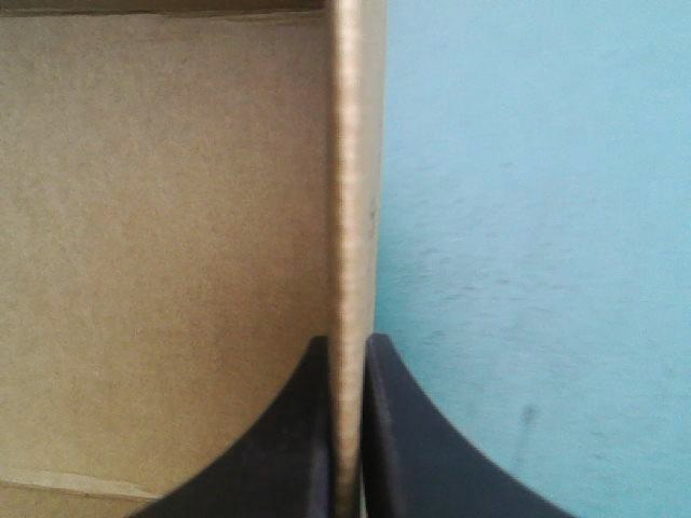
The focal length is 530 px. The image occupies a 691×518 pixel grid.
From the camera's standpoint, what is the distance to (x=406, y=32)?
1.073 feet

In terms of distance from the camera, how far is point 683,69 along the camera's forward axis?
1.037ft

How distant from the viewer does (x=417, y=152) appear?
321 mm

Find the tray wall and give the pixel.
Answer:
[355, 216]

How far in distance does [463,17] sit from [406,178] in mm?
104

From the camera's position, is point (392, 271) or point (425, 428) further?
point (392, 271)

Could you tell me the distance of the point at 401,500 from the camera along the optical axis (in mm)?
62

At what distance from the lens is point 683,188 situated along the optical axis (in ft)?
1.014

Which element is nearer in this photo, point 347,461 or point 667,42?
point 347,461

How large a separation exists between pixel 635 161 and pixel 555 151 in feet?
0.148

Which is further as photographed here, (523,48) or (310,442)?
(523,48)

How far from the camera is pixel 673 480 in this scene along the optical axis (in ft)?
0.955

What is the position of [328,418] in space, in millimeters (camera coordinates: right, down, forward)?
(-2, 30, 87)

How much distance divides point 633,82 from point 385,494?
0.323 m

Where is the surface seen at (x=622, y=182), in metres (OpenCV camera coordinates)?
(0.161, -0.030, 0.311)

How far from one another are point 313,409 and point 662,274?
0.937 feet

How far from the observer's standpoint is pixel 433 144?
32.1cm

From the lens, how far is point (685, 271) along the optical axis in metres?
0.304
